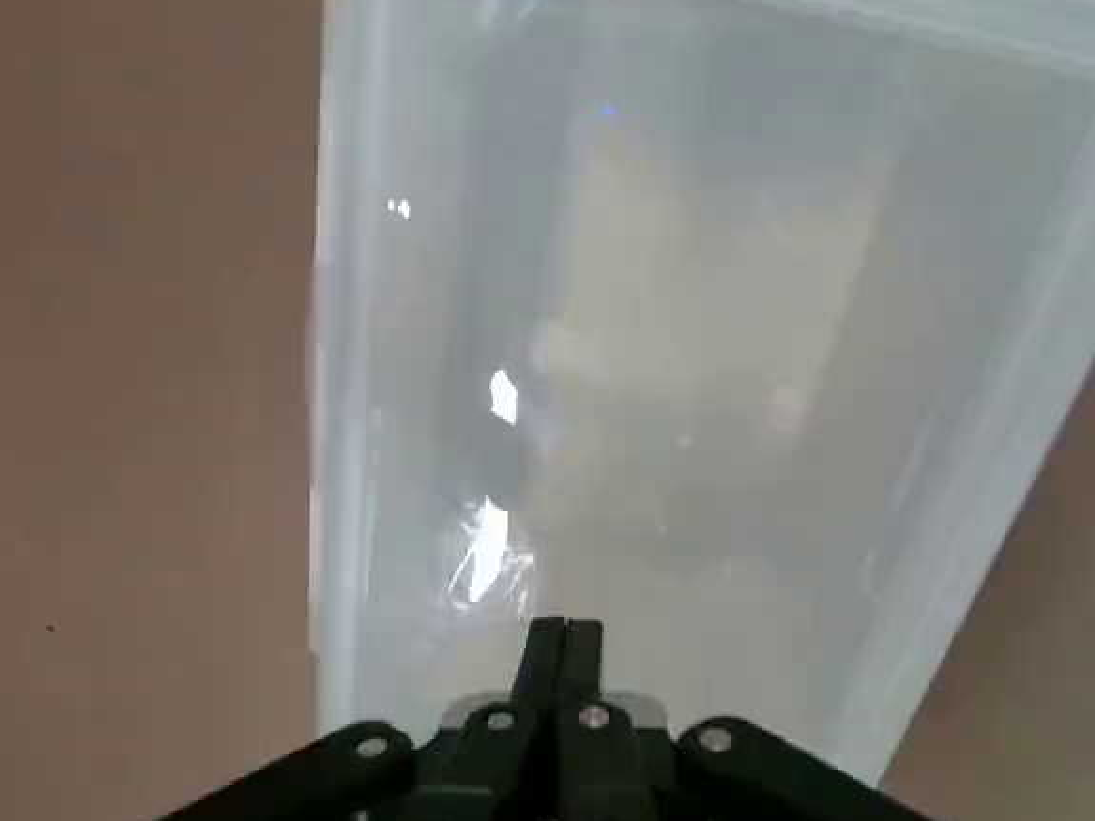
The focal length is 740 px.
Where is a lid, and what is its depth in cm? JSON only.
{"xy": [724, 313], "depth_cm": 25.4}
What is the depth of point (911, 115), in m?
0.231
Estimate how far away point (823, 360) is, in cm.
26.1
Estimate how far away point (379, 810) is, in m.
0.082
